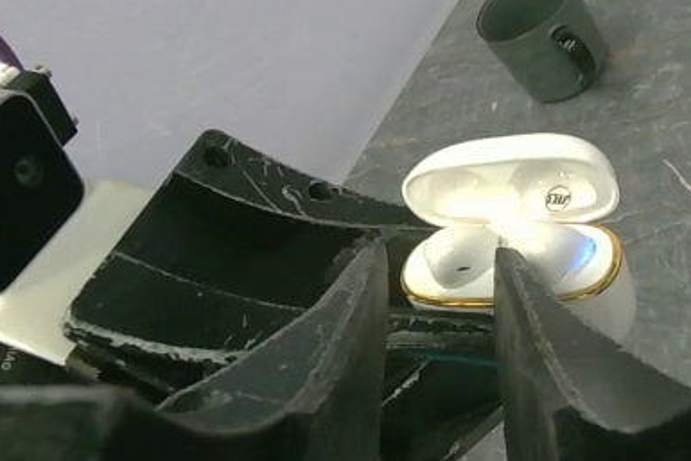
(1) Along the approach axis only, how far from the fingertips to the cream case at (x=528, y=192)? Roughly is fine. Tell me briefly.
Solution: 21 millimetres in the pointing direction.
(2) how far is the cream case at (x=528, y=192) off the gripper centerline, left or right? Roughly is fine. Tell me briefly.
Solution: Just about 20 millimetres to the right.
